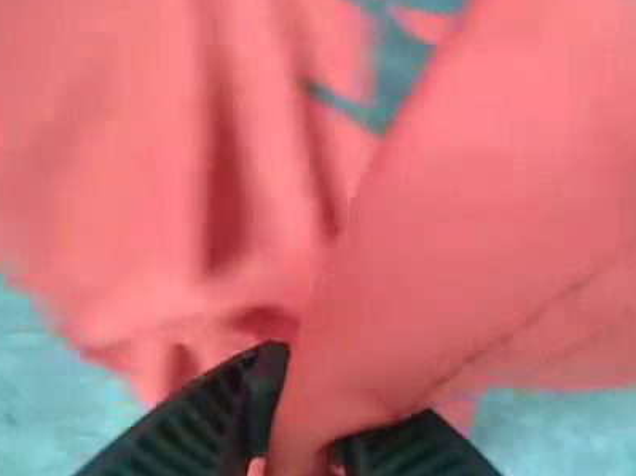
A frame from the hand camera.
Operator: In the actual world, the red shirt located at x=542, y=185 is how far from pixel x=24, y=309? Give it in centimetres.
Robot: It comes to 12.2 centimetres.
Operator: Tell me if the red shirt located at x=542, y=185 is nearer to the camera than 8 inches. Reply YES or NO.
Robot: YES
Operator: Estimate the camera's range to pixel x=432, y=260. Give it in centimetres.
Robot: Estimated at 12.9 centimetres.
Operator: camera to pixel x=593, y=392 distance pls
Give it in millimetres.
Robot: I'd estimate 176 millimetres.
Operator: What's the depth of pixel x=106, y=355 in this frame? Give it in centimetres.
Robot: The depth is 17.2 centimetres.
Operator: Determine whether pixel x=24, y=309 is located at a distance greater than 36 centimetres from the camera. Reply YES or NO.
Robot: NO
